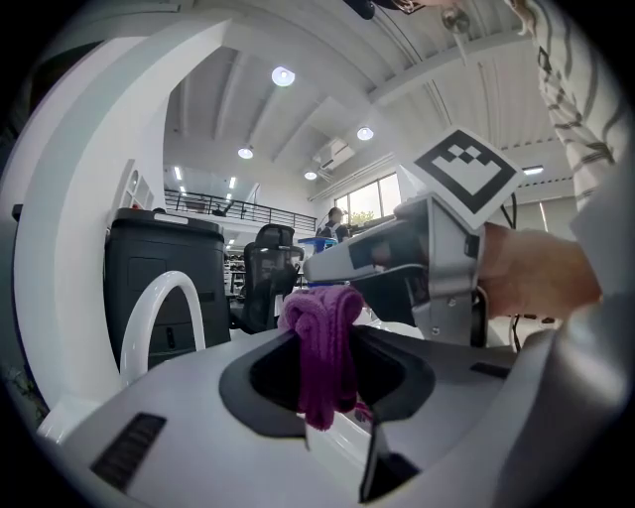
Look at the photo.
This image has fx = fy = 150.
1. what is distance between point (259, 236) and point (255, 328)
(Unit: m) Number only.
0.64
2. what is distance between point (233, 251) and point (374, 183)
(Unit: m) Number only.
5.96
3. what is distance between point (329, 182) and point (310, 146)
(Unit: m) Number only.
1.71
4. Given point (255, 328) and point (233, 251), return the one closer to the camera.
point (255, 328)
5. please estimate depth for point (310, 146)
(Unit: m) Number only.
4.96
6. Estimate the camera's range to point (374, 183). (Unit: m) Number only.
5.39
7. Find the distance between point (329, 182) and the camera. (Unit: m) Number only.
6.13
